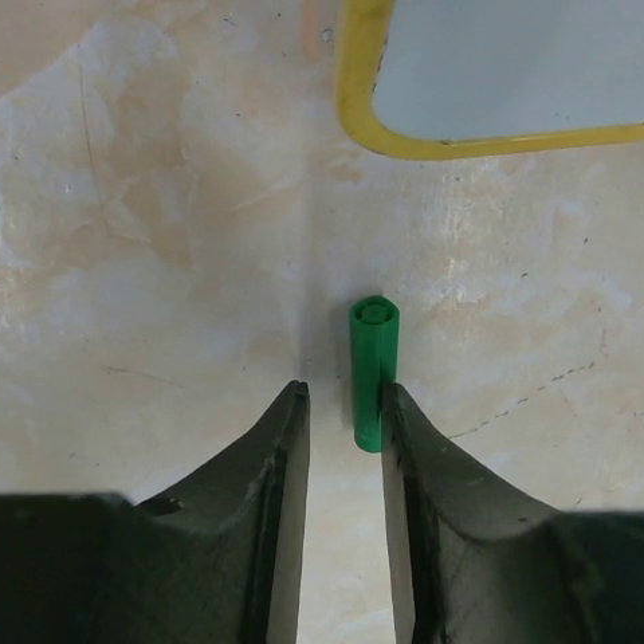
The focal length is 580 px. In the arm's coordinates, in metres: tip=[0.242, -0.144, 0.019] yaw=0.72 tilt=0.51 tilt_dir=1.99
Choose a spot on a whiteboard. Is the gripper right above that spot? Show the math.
Whiteboard: at (499, 67)
Spot straight below the gripper: (339, 379)
Error right in the picture ≈ 0.018 m
Error up in the picture ≈ 0.077 m
Picture right, in the arm's axes = (cos(yaw), sin(yaw)) = (cos(0.72), sin(0.72)) = (0.752, 0.659)
Picture up, in the arm's axes = (-sin(yaw), cos(yaw)) = (-0.659, 0.752)
Move = error right * picture right + error up * picture up = 0.018 * (0.752, 0.659) + 0.077 * (-0.659, 0.752) = (-0.037, 0.070) m
Target = tip + move = (0.242, -0.144) + (-0.037, 0.070) = (0.205, -0.074) m
Distance to move = sqrt((-0.037)^2 + 0.070^2) = 0.079 m
Lined up (within 0.02 m)? 0.079 >= 0.02, so no
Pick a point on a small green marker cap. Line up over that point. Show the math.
Small green marker cap: at (372, 315)
Spot straight below the gripper: (339, 379)
Error right in the picture ≈ 0.007 m
Error up in the picture ≈ 0.022 m
Picture right, in the arm's axes = (cos(yaw), sin(yaw)) = (cos(0.72), sin(0.72)) = (0.752, 0.659)
Picture up, in the arm's axes = (-sin(yaw), cos(yaw)) = (-0.659, 0.752)
Move = error right * picture right + error up * picture up = 0.007 * (0.752, 0.659) + 0.022 * (-0.659, 0.752) = (-0.009, 0.021) m
Target = tip + move = (0.242, -0.144) + (-0.009, 0.021) = (0.233, -0.123) m
Distance to move = sqrt((-0.009)^2 + 0.021^2) = 0.023 m
Lined up before the move (within 0.02 m)? 0.023 >= 0.02, so no
